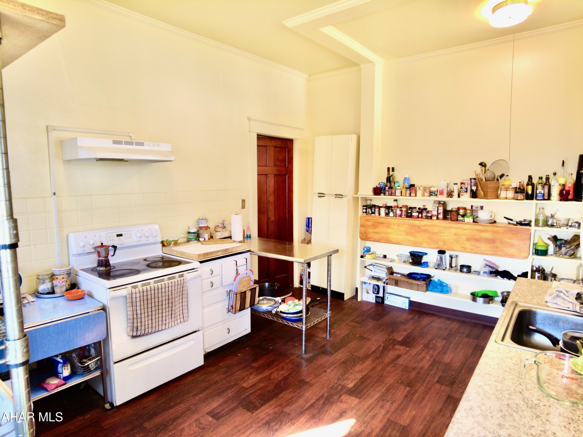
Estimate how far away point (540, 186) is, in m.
3.283
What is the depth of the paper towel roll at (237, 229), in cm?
395.9
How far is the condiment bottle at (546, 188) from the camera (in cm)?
321.6
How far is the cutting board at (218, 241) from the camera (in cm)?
350.0
